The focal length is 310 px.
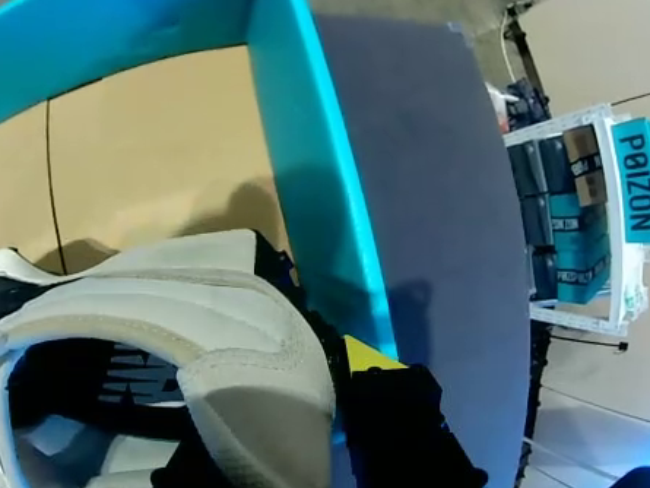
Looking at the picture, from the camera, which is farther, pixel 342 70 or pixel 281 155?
pixel 342 70

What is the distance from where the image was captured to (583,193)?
818 mm

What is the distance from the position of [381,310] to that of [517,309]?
0.344m

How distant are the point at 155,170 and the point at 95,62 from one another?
11.8 centimetres

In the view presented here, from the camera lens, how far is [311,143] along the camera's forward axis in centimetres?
15.6

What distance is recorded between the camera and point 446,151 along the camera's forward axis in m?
0.323

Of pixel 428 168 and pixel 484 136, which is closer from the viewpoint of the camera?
pixel 428 168

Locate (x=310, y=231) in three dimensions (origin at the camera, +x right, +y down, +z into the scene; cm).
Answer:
(-0.9, -0.8, 20.1)

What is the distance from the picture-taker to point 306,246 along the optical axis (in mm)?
219

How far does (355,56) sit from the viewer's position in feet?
0.935

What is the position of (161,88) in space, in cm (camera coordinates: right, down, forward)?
(-14.6, -13.6, 22.0)

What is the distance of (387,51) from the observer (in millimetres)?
298

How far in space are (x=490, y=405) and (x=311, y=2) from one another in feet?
4.969

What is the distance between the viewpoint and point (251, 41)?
8.60 inches

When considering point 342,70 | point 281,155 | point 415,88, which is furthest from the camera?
point 415,88

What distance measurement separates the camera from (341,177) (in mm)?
135

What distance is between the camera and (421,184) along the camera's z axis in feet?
1.021

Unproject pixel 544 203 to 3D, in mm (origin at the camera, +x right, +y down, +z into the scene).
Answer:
(881, -146, 1002)

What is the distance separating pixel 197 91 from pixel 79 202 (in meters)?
0.145

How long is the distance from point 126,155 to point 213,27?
13.3 centimetres

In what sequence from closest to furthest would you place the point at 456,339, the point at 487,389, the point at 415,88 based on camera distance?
the point at 415,88 < the point at 456,339 < the point at 487,389

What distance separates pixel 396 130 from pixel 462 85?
0.140 metres
